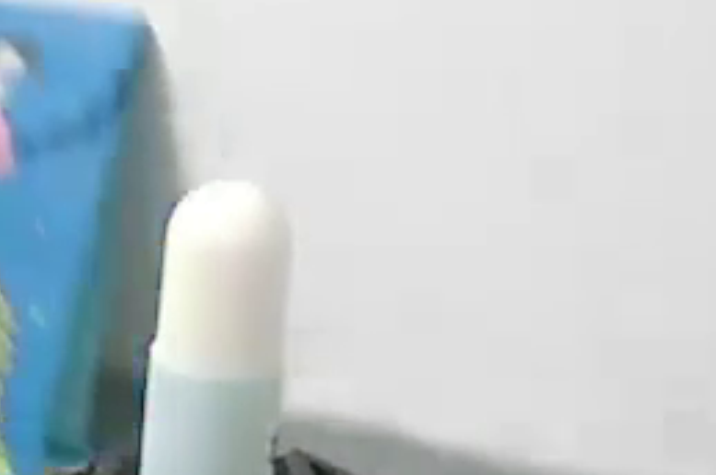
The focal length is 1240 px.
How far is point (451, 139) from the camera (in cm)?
57.4
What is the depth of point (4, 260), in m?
0.654
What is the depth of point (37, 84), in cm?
65.8
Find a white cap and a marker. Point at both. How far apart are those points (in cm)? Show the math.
White cap: at (225, 260), depth ≈ 11.8 cm
Marker: at (214, 399), depth ≈ 12.0 cm
Offset across the image ≈ 1.3 cm
Depth offset = 12.0 − 11.8 = 0.2 cm
Straight-line distance = √(offset across the image² + depth offset²) = √(1.3² + 0.2²) = 1.3 cm
